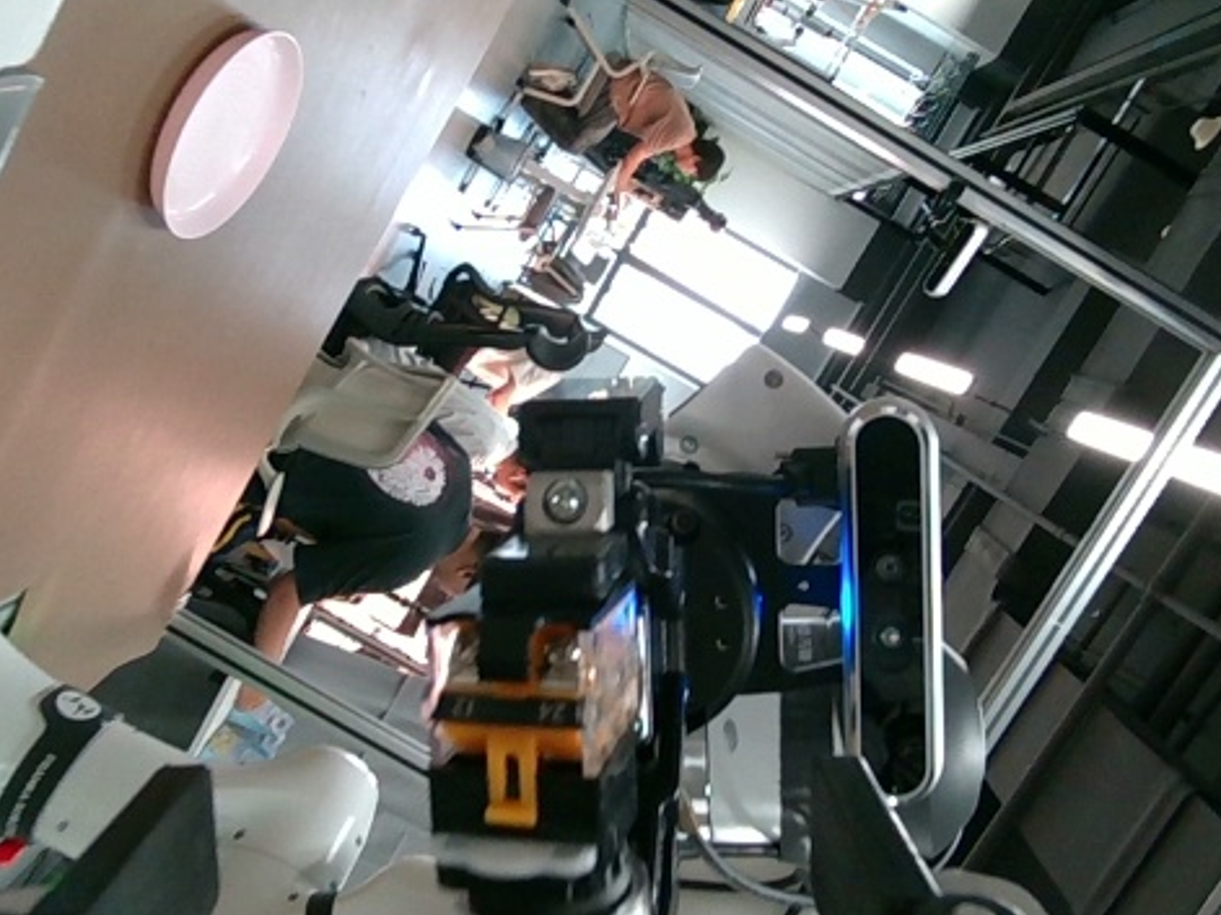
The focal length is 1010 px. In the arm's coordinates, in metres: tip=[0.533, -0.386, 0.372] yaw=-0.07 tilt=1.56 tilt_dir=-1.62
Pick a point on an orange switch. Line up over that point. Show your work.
Orange switch: pixel (537, 745)
Where the gripper would land: (520, 777)
Offset right in the image ≈ 0.004 m
Offset up in the image ≈ -0.005 m, ignoring height (the point only appears above the landing spot because of the viewpoint)
Image right, in the arm's axes = (cos(yaw), sin(yaw)) = (cos(-0.07), sin(-0.07)) = (0.998, -0.070)
Image up, in the arm's axes = (-sin(yaw), cos(yaw)) = (0.070, 0.998)
Move = offset right × image right + offset up × image up = 0.004 × (0.998, -0.070) + (-0.005) × (0.070, 0.998) = (0.004, -0.005) m
New position = tip + move = (0.533, -0.386) + (0.004, -0.005) = (0.537, -0.391) m
Length of the move = √(0.004² + (-0.005)²) = 0.006 m
Already lined up (within 0.02 m)? 0.006 < 0.02, so yes
